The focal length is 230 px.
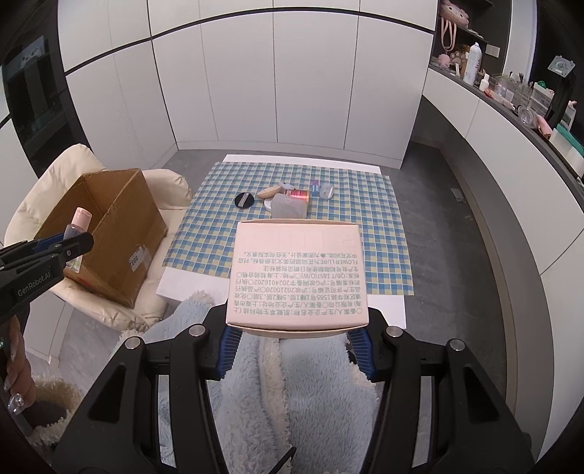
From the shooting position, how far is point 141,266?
47.4 centimetres

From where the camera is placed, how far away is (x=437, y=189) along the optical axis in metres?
1.353

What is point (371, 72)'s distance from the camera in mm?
999

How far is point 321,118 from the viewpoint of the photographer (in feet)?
4.292

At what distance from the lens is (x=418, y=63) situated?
866mm

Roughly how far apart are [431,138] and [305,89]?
1.342m

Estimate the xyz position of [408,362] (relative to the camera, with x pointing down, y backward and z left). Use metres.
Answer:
(0.043, -0.057, -0.038)

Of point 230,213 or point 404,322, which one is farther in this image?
point 230,213

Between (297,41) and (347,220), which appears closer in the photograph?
(347,220)

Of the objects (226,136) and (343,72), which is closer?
(343,72)

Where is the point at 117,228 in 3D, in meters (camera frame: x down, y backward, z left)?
(-0.005, -0.379, 0.378)

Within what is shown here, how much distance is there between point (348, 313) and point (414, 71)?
1.434 meters

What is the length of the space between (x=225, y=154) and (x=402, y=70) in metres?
1.348

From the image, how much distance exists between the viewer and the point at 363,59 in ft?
3.101

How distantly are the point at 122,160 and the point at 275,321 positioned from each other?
5.102ft

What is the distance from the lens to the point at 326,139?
4.664ft

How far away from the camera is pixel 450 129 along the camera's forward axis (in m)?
1.519
